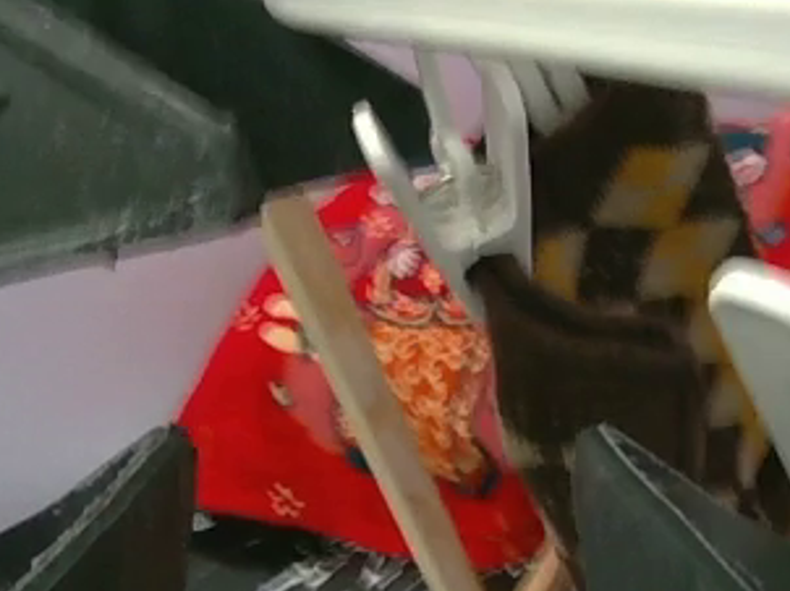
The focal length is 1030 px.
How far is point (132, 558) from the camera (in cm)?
11.0
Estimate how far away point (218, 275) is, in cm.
92.4
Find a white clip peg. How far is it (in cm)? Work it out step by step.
Pixel: (472, 215)
Opposite edges: (407, 215), (527, 136)
Size in the image = sqrt((527 - 407)**2 + (215 - 136)**2) = 144 px
True size ~ 2.3 cm
Distance = focal length * true size / size in the image = 1030 * 2.3 / 144 = 16.5 cm
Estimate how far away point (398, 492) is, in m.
0.472
